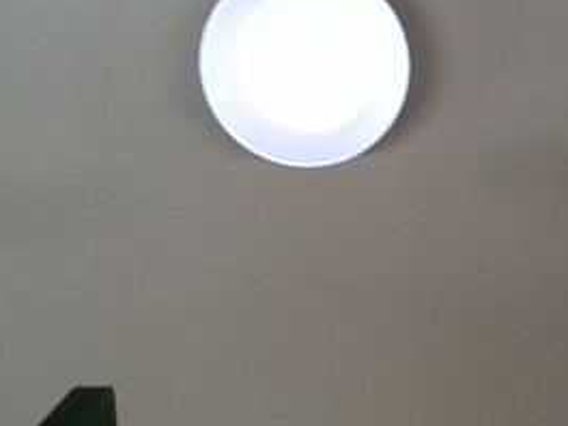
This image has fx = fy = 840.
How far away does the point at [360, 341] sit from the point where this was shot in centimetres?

57.3 cm.

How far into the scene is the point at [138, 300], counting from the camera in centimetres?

58.9 cm.

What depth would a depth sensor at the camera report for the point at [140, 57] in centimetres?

53.8 cm.

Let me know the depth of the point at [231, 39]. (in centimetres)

50.5 cm.

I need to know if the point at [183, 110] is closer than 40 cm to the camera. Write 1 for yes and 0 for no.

0

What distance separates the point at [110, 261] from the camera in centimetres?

58.3 cm.

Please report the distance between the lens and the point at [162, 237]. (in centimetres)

57.3 cm.

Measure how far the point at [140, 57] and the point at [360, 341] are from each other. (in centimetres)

23.5 cm.

